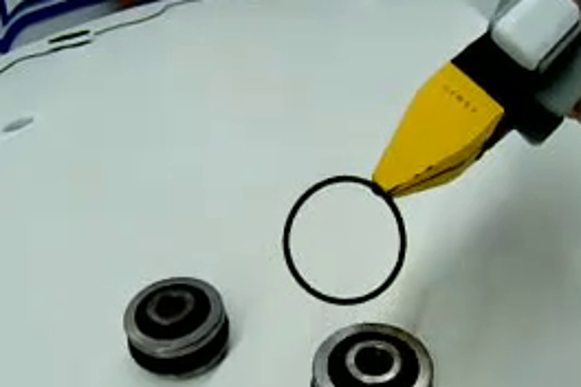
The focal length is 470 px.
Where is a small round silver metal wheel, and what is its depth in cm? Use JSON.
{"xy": [370, 372], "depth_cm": 15.1}
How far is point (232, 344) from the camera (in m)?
0.186
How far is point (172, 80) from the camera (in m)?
0.497
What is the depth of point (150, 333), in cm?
16.7
